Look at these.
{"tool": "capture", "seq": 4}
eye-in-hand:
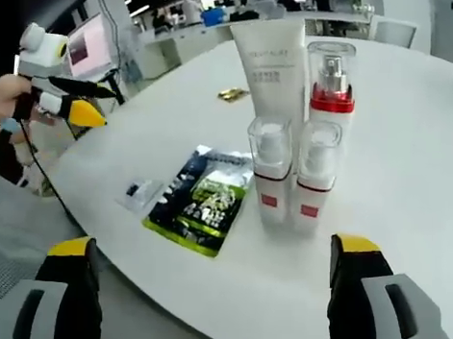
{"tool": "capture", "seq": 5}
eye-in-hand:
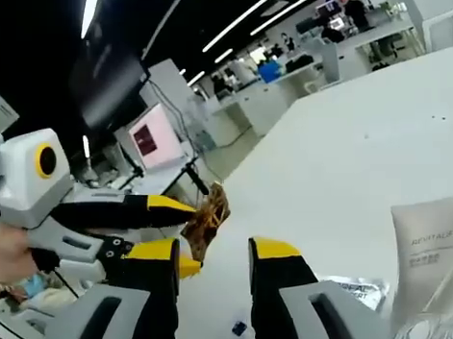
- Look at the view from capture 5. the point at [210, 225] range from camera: 14 centimeters.
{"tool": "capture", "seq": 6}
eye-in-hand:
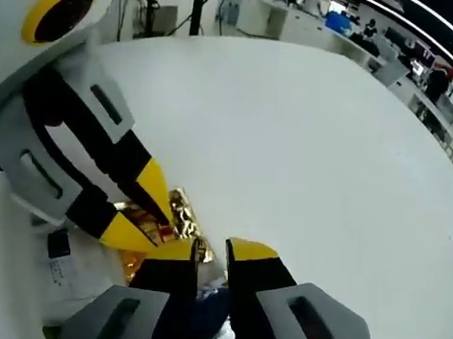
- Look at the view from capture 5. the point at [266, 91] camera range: 259 centimeters.
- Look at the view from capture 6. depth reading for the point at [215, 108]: 25 centimeters.
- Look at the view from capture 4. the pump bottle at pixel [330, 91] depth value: 13 centimeters.
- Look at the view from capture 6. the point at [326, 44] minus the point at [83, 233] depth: 173 centimeters.
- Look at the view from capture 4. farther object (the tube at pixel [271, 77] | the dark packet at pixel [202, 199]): The dark packet.
